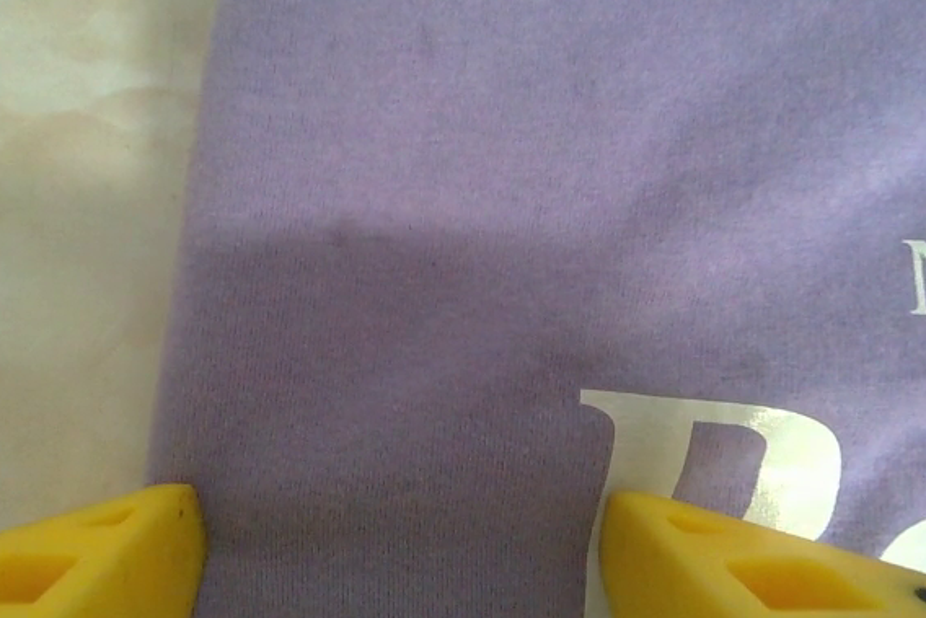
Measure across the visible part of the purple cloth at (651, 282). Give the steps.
Real size ≈ 11.3 cm
Edge pixels: (178, 282), (915, 282)
Apparent size = 915 − 178 = 737 px
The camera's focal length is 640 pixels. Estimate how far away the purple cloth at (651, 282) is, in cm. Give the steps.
Distance = focal length × real size ÷ apparent size = 640 × 11.3 ÷ 737 = 9.8 cm
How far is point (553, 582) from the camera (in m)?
0.095
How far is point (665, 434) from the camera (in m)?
0.096
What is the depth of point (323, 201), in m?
0.091
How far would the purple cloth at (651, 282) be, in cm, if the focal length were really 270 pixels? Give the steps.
Distance = focal length × real size ÷ apparent size = 270 × 11.3 ÷ 737 = 4.1 cm
